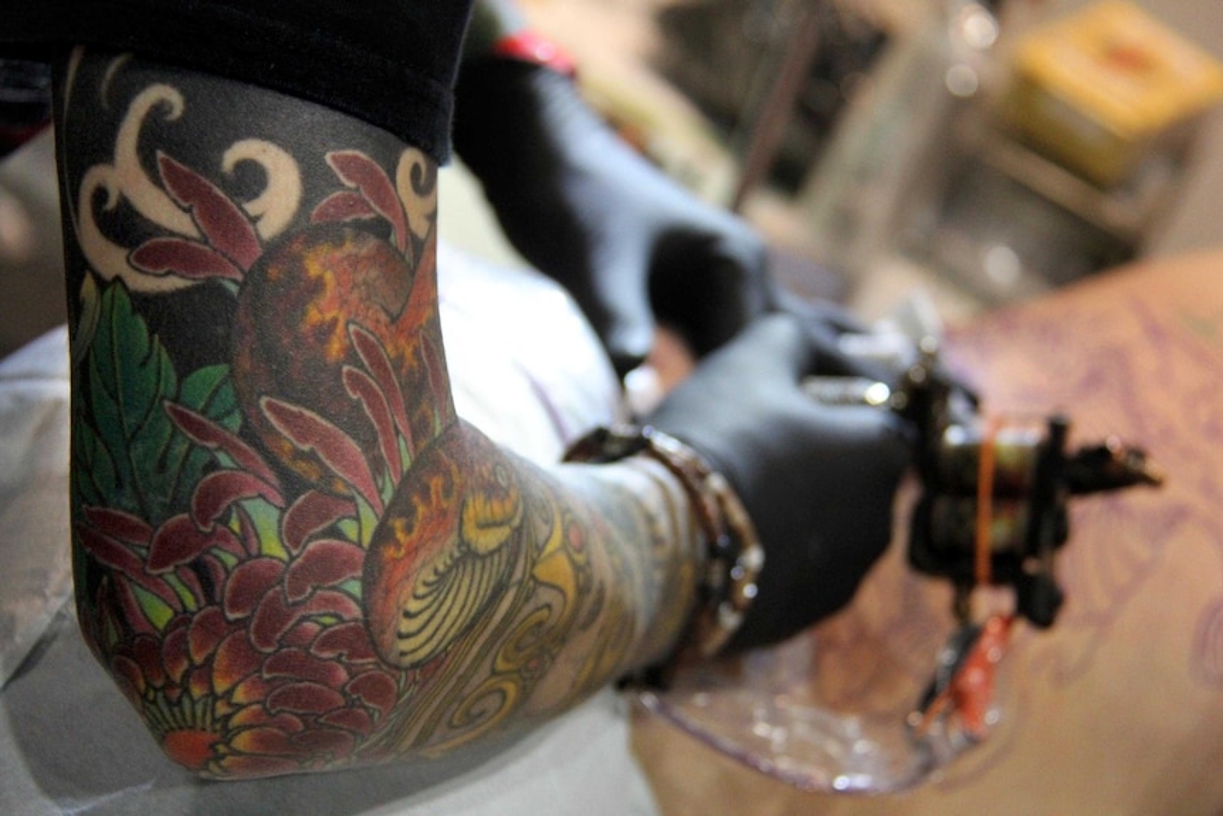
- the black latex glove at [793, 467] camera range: 57 cm
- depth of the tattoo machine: 59 cm
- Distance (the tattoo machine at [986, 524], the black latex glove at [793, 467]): 8 cm
